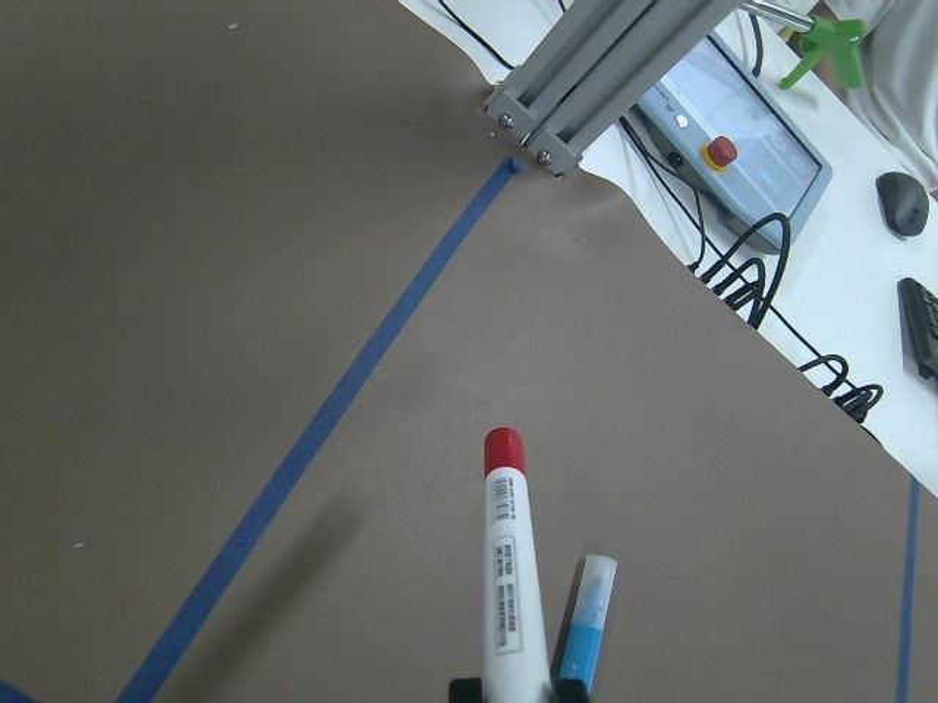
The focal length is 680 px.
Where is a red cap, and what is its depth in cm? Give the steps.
Pixel: (503, 443)
Opposite edges: (485, 451), (523, 451)
Apparent span = 523 - 485 = 38 px
True span ~ 1.2 cm
Distance from the camera = focal length * true span / apparent span = 680 * 1.2 / 38 = 21.5 cm
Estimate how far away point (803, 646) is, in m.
0.40
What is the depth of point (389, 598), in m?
0.29
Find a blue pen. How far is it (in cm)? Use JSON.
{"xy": [584, 640], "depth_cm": 31.6}
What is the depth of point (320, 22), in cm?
39.1
